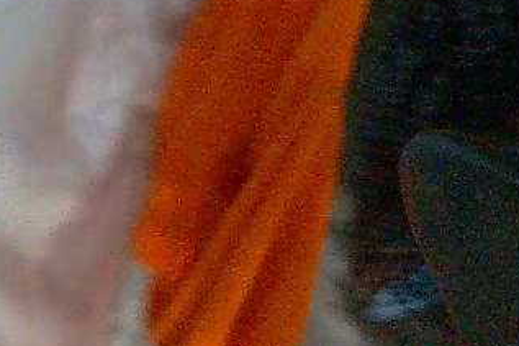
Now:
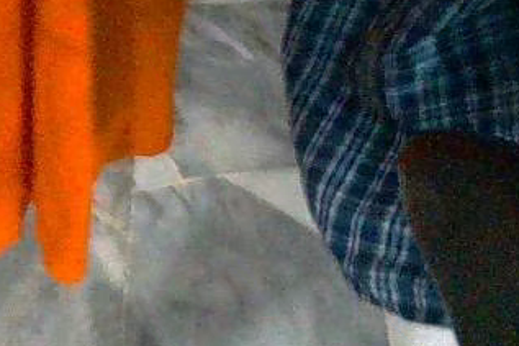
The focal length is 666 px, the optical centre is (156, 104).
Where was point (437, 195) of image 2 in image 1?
on the gripper
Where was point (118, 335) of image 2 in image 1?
out of view
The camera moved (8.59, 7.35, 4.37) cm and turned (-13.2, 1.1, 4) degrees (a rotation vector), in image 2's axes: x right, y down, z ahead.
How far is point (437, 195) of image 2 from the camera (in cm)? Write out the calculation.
In image 1: it moves with the camera, so can't triangulate
Estimated depth ≈ 9.3 cm
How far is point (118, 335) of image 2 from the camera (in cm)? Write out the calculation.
In image 1: out of view, so can't triangulate
Estimated depth ≈ 70.1 cm
